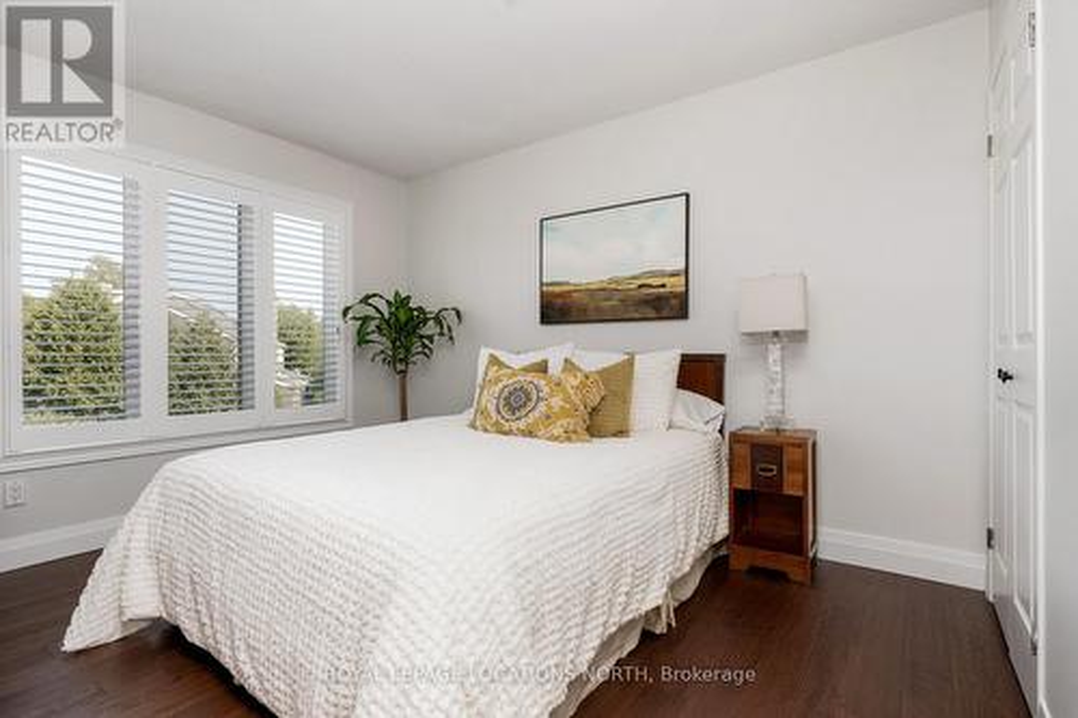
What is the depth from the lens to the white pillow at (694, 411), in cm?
280.9
